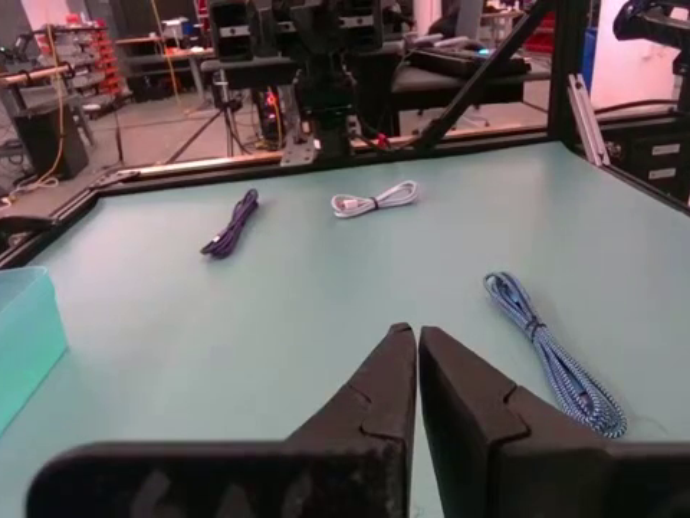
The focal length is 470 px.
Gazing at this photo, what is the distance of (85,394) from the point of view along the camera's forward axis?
0.359 metres

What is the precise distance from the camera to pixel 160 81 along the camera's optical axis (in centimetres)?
421.8

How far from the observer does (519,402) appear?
6.7 cm

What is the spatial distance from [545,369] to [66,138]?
372.4cm

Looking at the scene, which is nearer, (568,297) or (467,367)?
(467,367)

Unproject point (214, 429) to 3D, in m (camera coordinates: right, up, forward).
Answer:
(-0.089, -0.117, 0.323)

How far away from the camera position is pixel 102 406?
34.7 cm

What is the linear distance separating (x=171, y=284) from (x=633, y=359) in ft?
1.365

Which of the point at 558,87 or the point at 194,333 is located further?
the point at 558,87

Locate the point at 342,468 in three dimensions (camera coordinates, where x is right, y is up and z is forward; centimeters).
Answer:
(0.0, -1.6, 3.5)

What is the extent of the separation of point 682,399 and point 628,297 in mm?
111

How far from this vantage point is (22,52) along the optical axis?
3.446 metres

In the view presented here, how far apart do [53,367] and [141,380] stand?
0.291 ft

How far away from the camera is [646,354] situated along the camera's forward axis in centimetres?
31.5

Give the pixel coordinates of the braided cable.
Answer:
[554,354]

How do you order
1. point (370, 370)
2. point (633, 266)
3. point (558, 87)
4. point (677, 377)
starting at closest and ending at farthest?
point (370, 370) → point (677, 377) → point (633, 266) → point (558, 87)

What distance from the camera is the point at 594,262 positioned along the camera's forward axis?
422mm

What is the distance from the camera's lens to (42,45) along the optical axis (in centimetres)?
360.1
